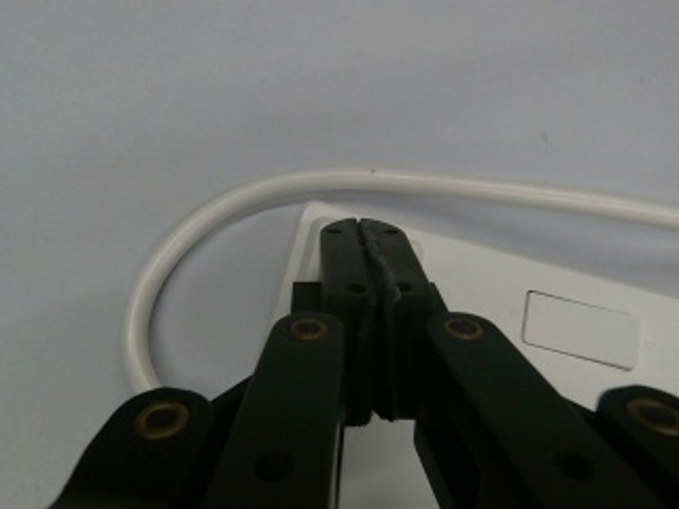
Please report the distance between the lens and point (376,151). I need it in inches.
6.0
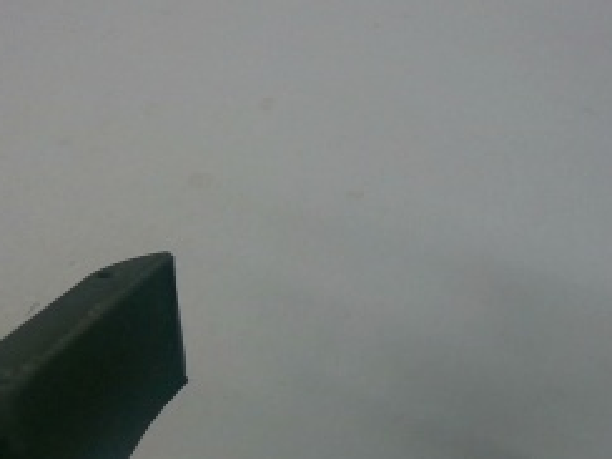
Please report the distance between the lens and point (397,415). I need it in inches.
6.4
